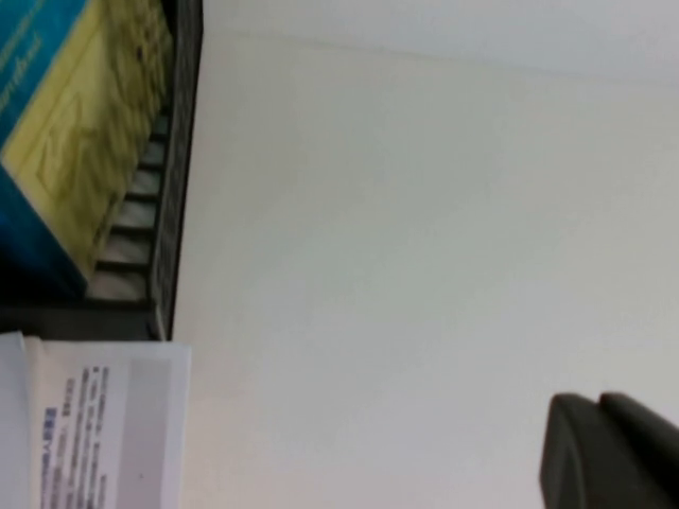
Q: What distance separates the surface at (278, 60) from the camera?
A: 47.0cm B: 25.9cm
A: A
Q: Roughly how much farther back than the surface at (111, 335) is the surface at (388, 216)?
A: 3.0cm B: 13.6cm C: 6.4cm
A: B
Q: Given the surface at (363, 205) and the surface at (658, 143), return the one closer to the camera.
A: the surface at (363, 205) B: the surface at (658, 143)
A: A
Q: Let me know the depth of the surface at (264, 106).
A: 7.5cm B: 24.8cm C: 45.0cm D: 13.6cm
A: C
